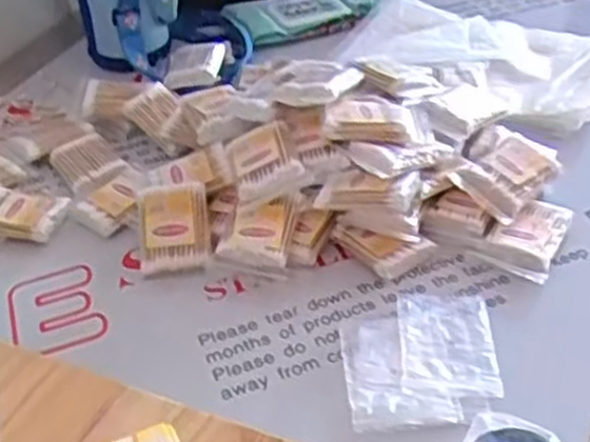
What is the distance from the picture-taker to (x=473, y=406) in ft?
1.78

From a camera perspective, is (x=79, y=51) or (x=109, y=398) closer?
(x=109, y=398)

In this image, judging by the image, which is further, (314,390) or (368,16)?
(368,16)

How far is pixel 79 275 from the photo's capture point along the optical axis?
0.68 metres

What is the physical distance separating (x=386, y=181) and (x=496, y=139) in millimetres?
159

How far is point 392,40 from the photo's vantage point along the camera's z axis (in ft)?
3.15

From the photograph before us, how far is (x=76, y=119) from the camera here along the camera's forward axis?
2.717 feet

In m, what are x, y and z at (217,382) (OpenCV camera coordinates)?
(-0.055, 0.115, 0.582)

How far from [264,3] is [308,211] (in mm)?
457

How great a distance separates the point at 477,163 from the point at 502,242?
0.08 meters

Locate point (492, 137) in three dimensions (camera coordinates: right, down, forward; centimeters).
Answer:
(18.1, -7.7, 74.9)

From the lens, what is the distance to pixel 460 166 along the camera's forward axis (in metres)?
0.70

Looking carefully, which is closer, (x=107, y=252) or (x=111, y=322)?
(x=111, y=322)

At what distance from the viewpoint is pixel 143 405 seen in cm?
50.0

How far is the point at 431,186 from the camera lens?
68.4 cm

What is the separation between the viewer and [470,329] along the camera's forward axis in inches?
23.63

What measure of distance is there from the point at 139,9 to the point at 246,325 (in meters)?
0.44

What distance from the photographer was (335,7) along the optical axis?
104.5 centimetres

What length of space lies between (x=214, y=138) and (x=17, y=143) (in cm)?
21.4

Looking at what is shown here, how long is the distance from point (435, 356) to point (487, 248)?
0.386 ft

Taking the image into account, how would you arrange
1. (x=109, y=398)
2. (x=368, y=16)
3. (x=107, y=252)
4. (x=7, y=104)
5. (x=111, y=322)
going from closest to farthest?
(x=109, y=398)
(x=111, y=322)
(x=107, y=252)
(x=7, y=104)
(x=368, y=16)

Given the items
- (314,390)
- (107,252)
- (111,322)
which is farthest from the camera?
(107,252)

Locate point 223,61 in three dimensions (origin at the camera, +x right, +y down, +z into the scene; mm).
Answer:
(-78, -175, 898)
